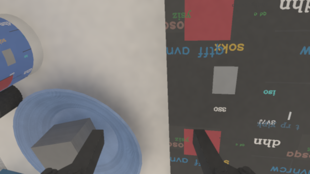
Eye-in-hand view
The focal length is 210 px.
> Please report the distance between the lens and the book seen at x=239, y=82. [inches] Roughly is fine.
7
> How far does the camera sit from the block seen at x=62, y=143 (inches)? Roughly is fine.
8
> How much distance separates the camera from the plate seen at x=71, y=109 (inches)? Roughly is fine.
9
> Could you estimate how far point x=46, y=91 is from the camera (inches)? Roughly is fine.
8
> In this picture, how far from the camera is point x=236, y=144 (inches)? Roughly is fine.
8
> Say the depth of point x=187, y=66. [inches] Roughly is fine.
7
